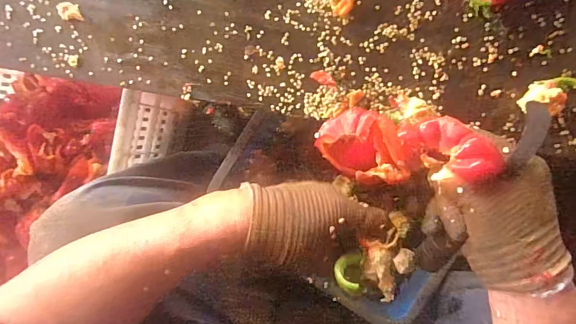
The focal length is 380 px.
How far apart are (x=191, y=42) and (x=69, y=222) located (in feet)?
0.82

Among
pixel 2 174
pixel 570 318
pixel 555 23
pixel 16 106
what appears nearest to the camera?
pixel 570 318

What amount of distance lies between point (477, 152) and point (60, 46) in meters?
0.50

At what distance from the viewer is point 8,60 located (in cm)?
48.4

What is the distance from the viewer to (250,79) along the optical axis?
0.47 metres

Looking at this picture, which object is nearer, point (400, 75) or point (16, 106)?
point (400, 75)

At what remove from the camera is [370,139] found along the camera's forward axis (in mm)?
349

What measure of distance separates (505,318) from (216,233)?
23.9 centimetres

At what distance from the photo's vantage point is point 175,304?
0.41 m

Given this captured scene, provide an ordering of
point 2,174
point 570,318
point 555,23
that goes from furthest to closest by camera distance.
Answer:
1. point 2,174
2. point 555,23
3. point 570,318

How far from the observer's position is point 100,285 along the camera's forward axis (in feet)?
0.95

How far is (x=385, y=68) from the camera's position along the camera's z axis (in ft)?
1.50

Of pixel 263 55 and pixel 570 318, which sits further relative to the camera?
pixel 263 55

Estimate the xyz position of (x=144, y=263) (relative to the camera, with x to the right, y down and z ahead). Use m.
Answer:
(-0.115, 0.081, 0.302)

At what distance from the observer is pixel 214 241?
0.993 feet

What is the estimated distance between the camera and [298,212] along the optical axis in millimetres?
319

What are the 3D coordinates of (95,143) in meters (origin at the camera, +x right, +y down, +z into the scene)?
(-0.366, -0.035, 0.709)

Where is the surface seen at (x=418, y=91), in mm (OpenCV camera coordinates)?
(157, -85, 457)

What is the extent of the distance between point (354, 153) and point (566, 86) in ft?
0.91

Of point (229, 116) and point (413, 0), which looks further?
point (229, 116)

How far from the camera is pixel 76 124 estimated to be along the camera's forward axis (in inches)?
29.48

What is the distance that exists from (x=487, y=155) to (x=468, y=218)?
2.15 inches

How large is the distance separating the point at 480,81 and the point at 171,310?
44.0 cm
